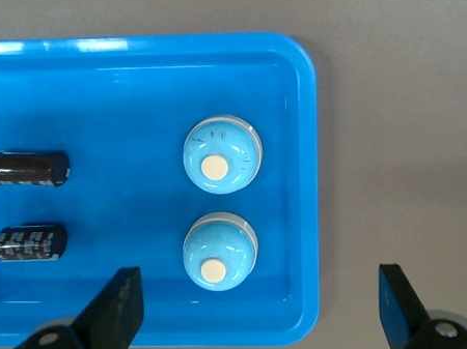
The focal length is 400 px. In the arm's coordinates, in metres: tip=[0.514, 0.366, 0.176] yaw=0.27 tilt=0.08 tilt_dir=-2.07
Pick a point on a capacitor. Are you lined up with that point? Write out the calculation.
Capacitor: at (24, 168)
Where the gripper would land: (283, 159)
Gap right in the image ~ -0.206 m
Gap up in the image ~ 0.001 m
Image right, in the arm's axes = (cos(yaw), sin(yaw)) = (cos(0.27), sin(0.27)) = (0.964, 0.267)
Image up, in the arm's axes = (-sin(yaw), cos(yaw)) = (-0.267, 0.964)
Move = gap right * image right + gap up * image up = -0.206 * (0.964, 0.267) + 0.001 * (-0.267, 0.964) = (-0.199, -0.054) m
New position = tip + move = (0.514, 0.366) + (-0.199, -0.054) = (0.315, 0.312) m
Distance to move = sqrt((-0.199)**2 + (-0.054)**2) = 0.206 m
Lined up (within 0.02 m)? 0.206 >= 0.02, so no
